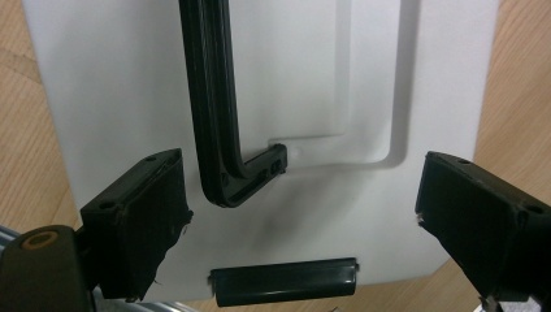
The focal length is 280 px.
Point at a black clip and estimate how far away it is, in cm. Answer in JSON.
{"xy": [283, 280], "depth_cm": 13.7}
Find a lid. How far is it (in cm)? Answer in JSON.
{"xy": [312, 64], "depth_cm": 11.5}
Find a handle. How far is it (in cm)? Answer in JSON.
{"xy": [212, 117], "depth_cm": 7.5}
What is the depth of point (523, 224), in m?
0.062
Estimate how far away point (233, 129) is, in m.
0.081
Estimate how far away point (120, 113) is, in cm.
11.4
